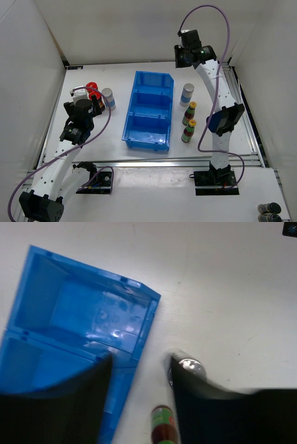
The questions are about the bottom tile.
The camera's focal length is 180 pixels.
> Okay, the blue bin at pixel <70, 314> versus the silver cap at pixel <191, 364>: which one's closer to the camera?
I'd say the silver cap.
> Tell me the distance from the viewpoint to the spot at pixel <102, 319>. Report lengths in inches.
Estimated at 16.4 in.
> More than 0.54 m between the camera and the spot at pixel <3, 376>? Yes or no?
no
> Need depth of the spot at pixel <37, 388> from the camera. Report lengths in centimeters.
42.1 cm, roughly.
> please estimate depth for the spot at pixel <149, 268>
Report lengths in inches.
The spot at pixel <149, 268> sits about 16.1 in away.
